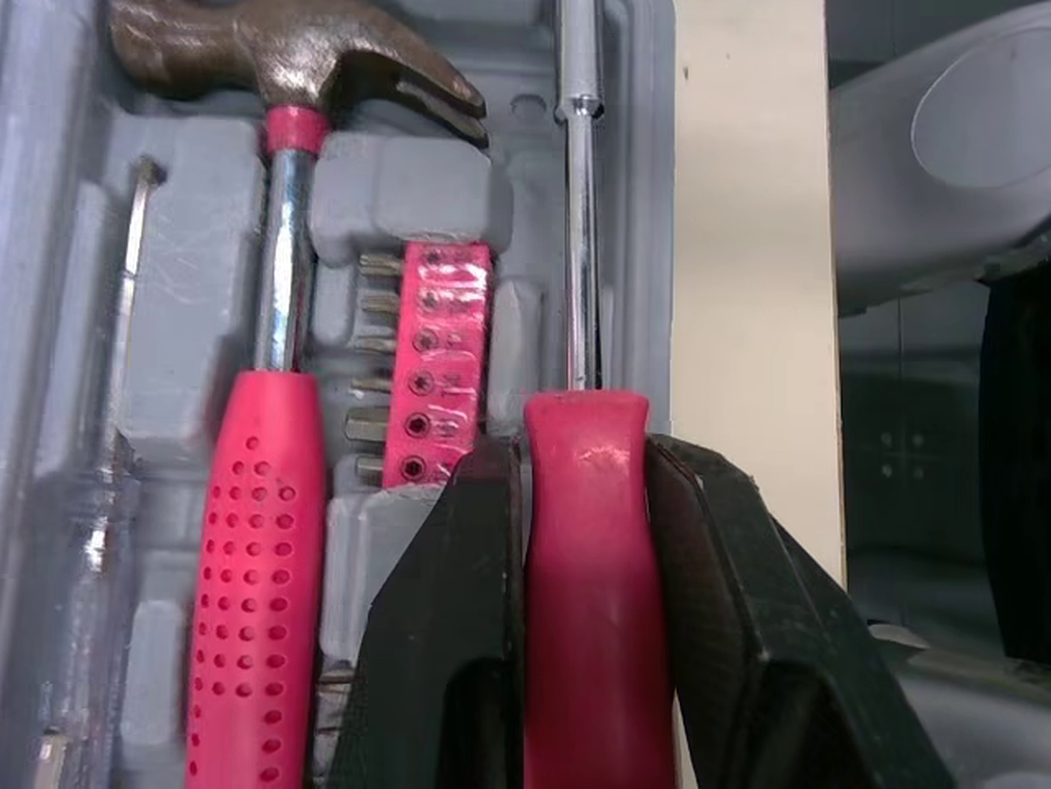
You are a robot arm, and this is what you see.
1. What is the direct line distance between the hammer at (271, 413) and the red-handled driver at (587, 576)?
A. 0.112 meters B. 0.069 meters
B
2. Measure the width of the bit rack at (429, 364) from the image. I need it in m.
0.017 meters
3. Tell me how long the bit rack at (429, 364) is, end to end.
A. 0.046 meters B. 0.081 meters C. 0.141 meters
A
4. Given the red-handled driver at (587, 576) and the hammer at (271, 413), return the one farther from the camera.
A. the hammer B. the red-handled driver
A
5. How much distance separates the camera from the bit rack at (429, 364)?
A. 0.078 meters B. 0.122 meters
B
